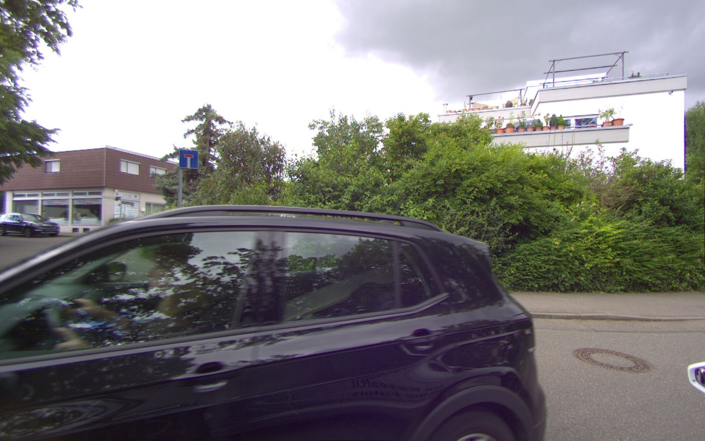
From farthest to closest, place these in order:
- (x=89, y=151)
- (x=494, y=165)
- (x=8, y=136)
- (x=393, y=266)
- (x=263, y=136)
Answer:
(x=89, y=151) > (x=8, y=136) > (x=263, y=136) > (x=494, y=165) > (x=393, y=266)

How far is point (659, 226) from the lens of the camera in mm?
9062

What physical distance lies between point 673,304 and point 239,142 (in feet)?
39.1

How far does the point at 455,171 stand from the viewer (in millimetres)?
8928

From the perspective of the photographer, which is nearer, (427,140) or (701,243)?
(427,140)

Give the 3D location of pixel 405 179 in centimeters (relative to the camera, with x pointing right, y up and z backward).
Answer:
(124, 103, -889)

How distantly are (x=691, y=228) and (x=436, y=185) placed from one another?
22.6 feet

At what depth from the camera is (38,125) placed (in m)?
24.7

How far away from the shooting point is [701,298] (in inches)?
316

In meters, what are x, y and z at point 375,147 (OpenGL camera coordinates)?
(0.51, 1.88, -9.36)

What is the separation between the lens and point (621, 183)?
957 cm

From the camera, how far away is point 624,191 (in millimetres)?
9480

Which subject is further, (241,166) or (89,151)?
(89,151)

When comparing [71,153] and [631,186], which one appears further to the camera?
[71,153]

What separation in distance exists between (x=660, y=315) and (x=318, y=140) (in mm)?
7979

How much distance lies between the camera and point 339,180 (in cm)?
884

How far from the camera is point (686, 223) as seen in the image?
922 cm

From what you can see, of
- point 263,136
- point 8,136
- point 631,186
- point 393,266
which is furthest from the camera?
point 8,136

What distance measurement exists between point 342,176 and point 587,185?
698cm

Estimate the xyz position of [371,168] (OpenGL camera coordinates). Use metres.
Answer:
(0.41, 1.32, -9.06)

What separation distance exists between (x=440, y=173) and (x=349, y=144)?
299 cm

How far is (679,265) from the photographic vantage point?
920 cm

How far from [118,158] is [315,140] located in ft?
96.8
